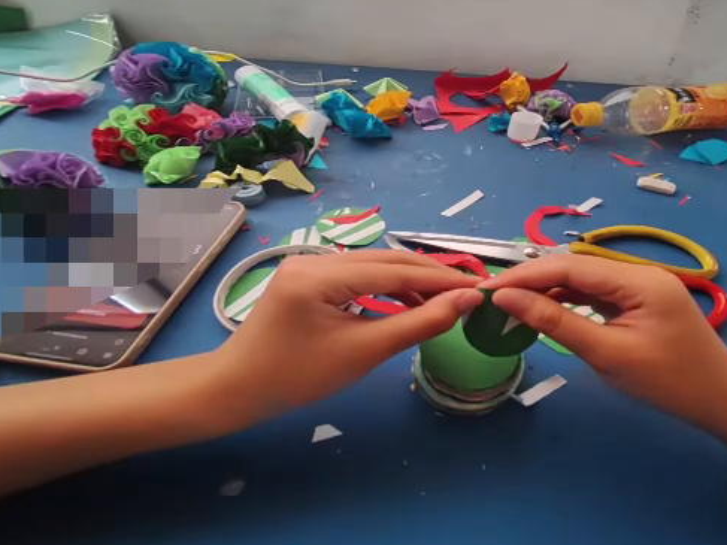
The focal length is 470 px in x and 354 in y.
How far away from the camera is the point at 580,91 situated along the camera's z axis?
515 mm

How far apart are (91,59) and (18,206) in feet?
1.14

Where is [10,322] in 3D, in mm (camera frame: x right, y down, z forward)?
(-182, 31, 300)

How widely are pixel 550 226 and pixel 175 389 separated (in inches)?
10.84

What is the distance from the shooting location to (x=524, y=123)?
1.361 ft

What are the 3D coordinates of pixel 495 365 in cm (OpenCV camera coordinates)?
(6.6, 6.0, 23.5)

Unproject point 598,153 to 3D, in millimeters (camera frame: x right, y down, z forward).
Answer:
(227, -151, 408)

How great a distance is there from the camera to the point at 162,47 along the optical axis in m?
0.40

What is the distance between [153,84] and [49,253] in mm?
189

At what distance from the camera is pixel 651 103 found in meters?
0.39

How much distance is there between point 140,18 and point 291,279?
0.61 m

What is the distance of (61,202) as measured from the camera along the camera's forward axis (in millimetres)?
376

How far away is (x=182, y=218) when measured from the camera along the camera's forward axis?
34.7cm

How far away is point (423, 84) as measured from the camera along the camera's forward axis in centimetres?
61.1

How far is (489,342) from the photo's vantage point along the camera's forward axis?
0.22 meters

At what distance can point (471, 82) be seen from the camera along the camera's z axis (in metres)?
0.50
